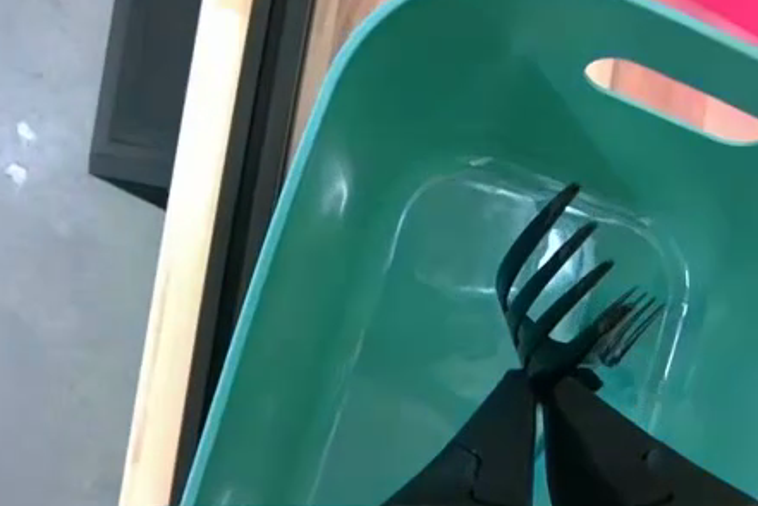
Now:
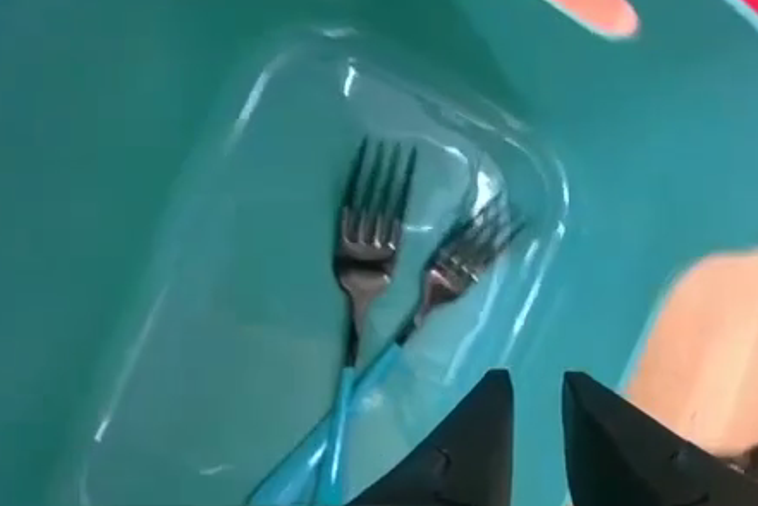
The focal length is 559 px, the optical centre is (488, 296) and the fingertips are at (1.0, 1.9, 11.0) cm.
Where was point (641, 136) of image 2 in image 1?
out of view
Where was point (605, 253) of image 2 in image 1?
[741, 331]
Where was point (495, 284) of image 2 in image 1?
[635, 362]
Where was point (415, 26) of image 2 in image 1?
[548, 146]
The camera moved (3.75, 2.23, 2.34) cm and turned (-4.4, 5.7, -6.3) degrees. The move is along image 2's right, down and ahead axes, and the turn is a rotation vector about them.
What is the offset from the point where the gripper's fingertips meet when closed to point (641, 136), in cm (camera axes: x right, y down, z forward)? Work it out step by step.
Match in image 1: out of view, so can't triangulate
Estimated depth ≈ 20.1 cm
Right of the camera = (x − centre x) × depth ÷ focal length = (641 − 488) × 20.1 ÷ 559 = 5.5 cm
Down from the camera = (y − centre y) × depth ÷ focal length = (136 − 296) × 20.1 ÷ 559 = -5.8 cm
From the fingertips = (right, down, depth) − fingertips = (5.5, -5.8, 20.1) − (1.0, 1.9, 11.0) = (4.5, -7.7, 9.1) cm
Between the fingers? no
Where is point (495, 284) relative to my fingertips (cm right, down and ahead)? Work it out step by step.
Match in image 1: (635, 362)
Lens distortion: small
Corrected for the turn = (635, 362) rotated by (4.4, -5.7, 6.3) degrees = (571, 330)
Shift in x = 571 − 495 = 76 px
Pixels from centre = 571 − 488 = 83 px
Depth = (focal length × move right − pixels from centre × move ahead) ÷ shift = (559 × 3.75 − 83 × 2.34) ÷ 76 = (2096.25 − 194.22) ÷ 76 = 1902.03 ÷ 76 = 25.0 cm
Right of the camera = (x − centre x) × depth ÷ focal length = (495 − 488) × 25.0 ÷ 559 = 0.3 cm
Down from the camera = (y − centre y) × depth ÷ focal length = (284 − 296) × 25.0 ÷ 559 = -0.5 cm
From the fingertips = (right, down, depth) − fingertips = (0.3, -0.5, 25.0) − (1.0, 1.9, 11.0) = (-0.7, -2.4, 14.0) cm
Between the fingers? no
